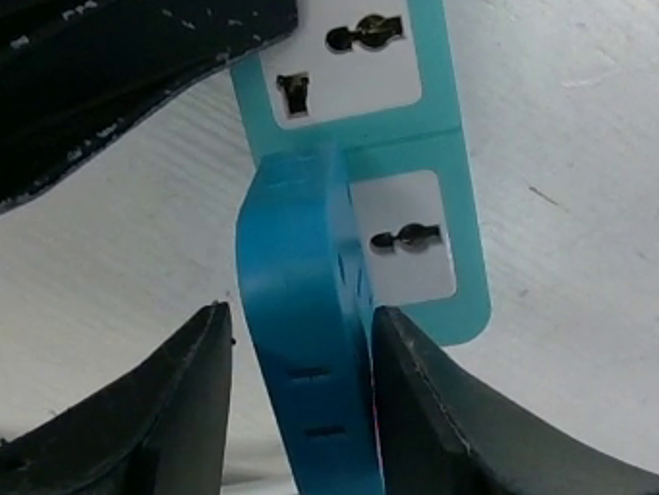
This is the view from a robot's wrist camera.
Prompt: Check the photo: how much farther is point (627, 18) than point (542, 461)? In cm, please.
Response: by 11.3cm

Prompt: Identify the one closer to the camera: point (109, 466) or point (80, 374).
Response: Point (109, 466) is closer to the camera.

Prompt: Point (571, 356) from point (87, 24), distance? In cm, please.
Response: roughly 16.6cm

